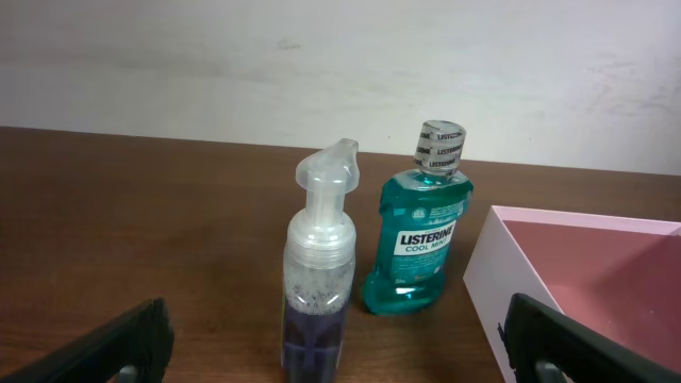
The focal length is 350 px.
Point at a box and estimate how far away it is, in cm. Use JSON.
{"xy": [594, 264], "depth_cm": 35.2}
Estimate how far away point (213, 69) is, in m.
0.549
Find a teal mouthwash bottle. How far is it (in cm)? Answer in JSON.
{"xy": [427, 192], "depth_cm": 24.7}
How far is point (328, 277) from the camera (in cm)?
19.9
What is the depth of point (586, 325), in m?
0.325
